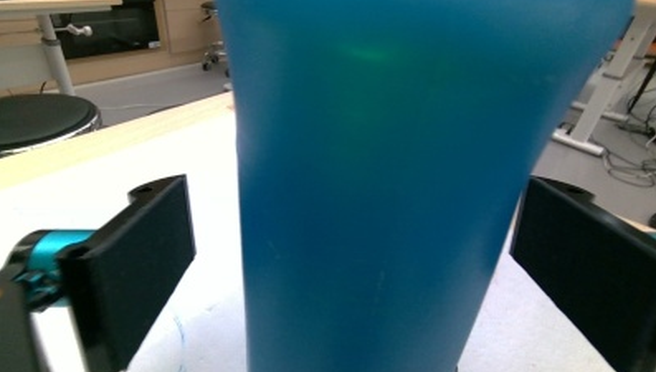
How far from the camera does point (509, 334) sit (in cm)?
18.6

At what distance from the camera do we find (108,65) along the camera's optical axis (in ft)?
6.85

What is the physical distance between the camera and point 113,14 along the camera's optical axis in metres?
2.01

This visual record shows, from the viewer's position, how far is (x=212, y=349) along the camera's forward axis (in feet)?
0.54

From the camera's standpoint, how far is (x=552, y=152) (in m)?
2.03

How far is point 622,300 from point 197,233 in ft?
0.68

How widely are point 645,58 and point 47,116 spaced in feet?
11.73

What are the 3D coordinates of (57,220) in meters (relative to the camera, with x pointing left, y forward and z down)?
(0.171, 0.221, 0.022)

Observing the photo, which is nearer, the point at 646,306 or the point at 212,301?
the point at 646,306

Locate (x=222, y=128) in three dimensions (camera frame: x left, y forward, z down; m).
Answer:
(0.104, 0.351, -0.057)

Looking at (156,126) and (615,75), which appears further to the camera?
(615,75)

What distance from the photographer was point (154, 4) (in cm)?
215.4

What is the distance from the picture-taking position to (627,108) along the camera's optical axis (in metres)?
2.73

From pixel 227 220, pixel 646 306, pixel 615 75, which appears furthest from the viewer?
pixel 615 75

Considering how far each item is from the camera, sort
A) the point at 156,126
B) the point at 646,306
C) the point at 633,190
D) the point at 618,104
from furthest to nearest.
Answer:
the point at 618,104 > the point at 633,190 > the point at 156,126 > the point at 646,306

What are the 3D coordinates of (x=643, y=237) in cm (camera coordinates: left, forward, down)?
(-5.9, 6.8, 1.0)

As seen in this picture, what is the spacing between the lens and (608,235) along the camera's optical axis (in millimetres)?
72

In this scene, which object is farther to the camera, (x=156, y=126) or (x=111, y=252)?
(x=156, y=126)

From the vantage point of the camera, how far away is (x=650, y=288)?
0.208 ft

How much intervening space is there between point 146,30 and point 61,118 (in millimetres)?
1673

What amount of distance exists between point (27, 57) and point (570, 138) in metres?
2.68

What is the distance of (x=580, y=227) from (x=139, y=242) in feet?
0.31

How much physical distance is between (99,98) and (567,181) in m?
2.48
